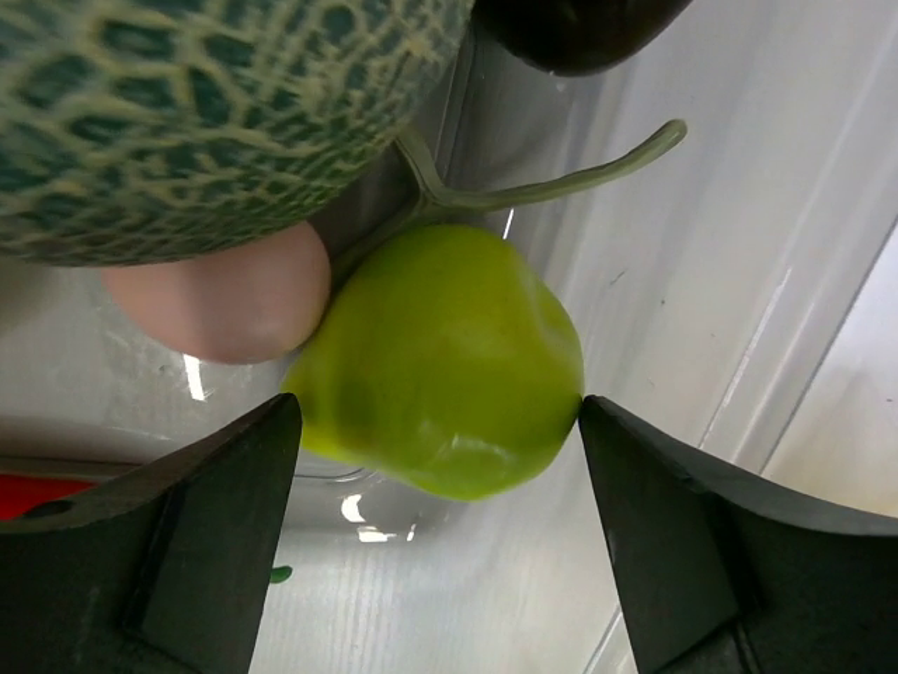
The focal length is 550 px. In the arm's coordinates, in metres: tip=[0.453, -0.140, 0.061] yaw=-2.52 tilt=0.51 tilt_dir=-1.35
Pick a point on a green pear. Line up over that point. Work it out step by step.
Green pear: at (438, 378)
Spot straight below the gripper: (444, 413)
Offset right in the picture ≈ -0.004 m
Offset up in the picture ≈ 0.018 m
Picture right, in the arm's axes = (cos(yaw), sin(yaw)) = (cos(-2.52), sin(-2.52)) = (-0.813, -0.582)
Picture up, in the arm's axes = (-sin(yaw), cos(yaw)) = (0.582, -0.813)
Move = offset right × picture right + offset up × picture up = -0.004 × (-0.813, -0.582) + 0.018 × (0.582, -0.813) = (0.014, -0.012) m
Goal = tip + move = (0.453, -0.140) + (0.014, -0.012) = (0.467, -0.152) m
Distance to move = √(0.014² + (-0.012)²) = 0.018 m
Lined up to begin with (within 0.02 m)? 0.018 < 0.02, so yes
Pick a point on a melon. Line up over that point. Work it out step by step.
Melon: at (176, 129)
Spot straight below the gripper: (444, 413)
Offset right in the picture ≈ -0.041 m
Offset up in the picture ≈ 0.075 m
Picture right, in the arm's axes = (cos(yaw), sin(yaw)) = (cos(-2.52), sin(-2.52)) = (-0.813, -0.582)
Picture up, in the arm's axes = (-sin(yaw), cos(yaw)) = (0.582, -0.813)
Move = offset right × picture right + offset up × picture up = -0.041 × (-0.813, -0.582) + 0.075 × (0.582, -0.813) = (0.077, -0.037) m
Goal = tip + move = (0.453, -0.140) + (0.077, -0.037) = (0.530, -0.177) m
Distance to move = √(0.077² + (-0.037)²) = 0.085 m
Lined up to begin with (within 0.02 m)? 0.085 ≥ 0.02, so no
